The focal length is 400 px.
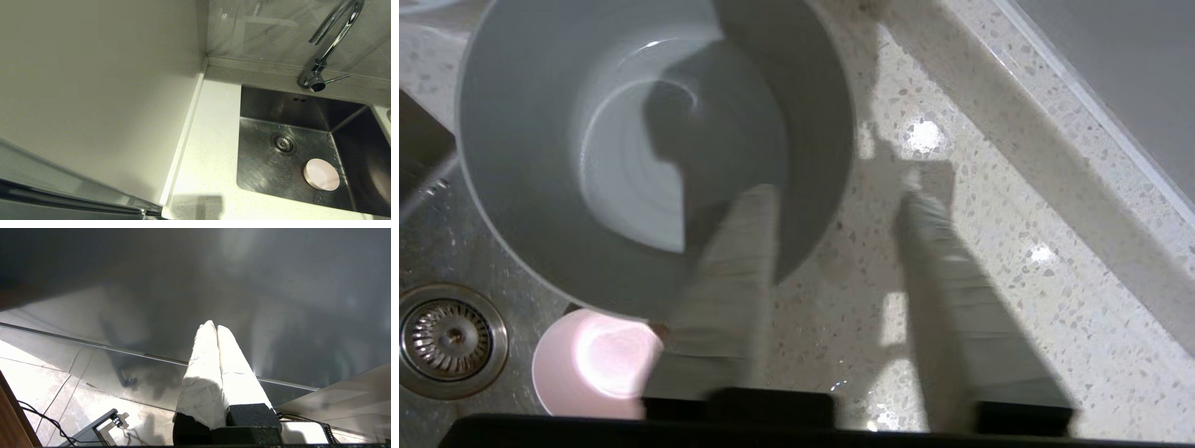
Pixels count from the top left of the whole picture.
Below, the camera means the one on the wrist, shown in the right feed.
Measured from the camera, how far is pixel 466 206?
15.05 inches

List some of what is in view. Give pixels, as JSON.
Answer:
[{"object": "pale bowl", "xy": [585, 124]}, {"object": "speckled counter", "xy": [959, 206]}]
